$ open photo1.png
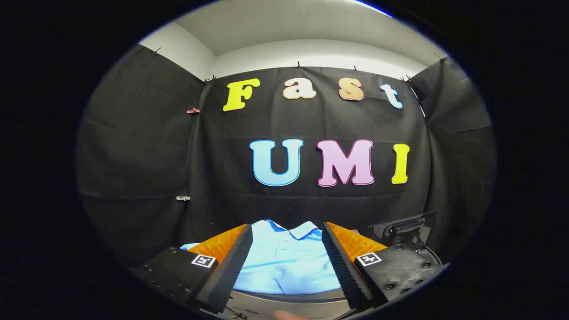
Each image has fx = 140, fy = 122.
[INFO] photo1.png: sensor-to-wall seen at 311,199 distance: 811mm.
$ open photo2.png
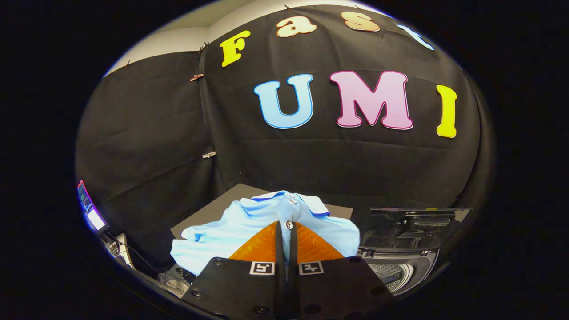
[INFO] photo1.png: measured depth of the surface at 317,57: 901mm.
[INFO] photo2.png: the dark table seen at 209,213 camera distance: 330mm.
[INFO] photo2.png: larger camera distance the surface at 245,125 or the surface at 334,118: The surface at 245,125.
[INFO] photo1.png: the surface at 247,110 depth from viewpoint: 902mm.
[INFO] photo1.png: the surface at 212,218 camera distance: 853mm.
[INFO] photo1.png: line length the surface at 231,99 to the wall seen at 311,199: 972mm.
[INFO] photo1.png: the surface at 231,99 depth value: 908mm.
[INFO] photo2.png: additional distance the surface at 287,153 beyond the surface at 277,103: 123mm.
